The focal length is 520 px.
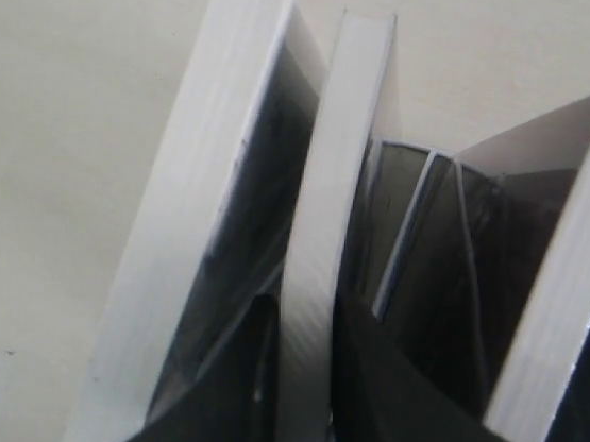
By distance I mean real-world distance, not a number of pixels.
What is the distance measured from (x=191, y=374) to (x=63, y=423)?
27.4 cm

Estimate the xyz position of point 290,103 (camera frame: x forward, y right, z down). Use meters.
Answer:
(0.129, -0.001, -0.029)

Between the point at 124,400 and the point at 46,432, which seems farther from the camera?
the point at 46,432

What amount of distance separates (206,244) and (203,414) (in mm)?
42

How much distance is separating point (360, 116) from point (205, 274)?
0.048 meters

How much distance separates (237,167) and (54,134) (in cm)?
29.8

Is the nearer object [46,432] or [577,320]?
[577,320]

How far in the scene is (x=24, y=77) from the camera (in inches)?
14.46

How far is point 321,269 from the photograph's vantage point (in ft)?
0.342

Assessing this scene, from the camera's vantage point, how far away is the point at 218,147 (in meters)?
0.108

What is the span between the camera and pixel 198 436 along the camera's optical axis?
2.64 inches

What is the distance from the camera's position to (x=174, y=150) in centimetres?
11.0

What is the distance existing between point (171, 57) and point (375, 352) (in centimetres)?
29.8

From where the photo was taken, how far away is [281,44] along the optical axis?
108 mm

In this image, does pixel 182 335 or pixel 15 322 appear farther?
pixel 15 322

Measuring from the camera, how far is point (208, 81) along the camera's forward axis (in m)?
0.109

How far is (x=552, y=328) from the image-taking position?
0.093 m

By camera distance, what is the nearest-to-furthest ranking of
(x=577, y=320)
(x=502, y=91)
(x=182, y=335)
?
(x=577, y=320) < (x=182, y=335) < (x=502, y=91)

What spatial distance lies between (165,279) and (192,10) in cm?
27.6

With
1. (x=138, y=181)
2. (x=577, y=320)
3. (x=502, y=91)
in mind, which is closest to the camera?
(x=577, y=320)

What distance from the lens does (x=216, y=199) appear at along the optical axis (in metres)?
0.108

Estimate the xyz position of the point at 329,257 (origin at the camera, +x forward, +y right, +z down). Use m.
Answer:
(0.104, 0.007, 0.007)

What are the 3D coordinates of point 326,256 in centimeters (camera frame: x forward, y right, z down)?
(10.4, 0.6, 0.7)
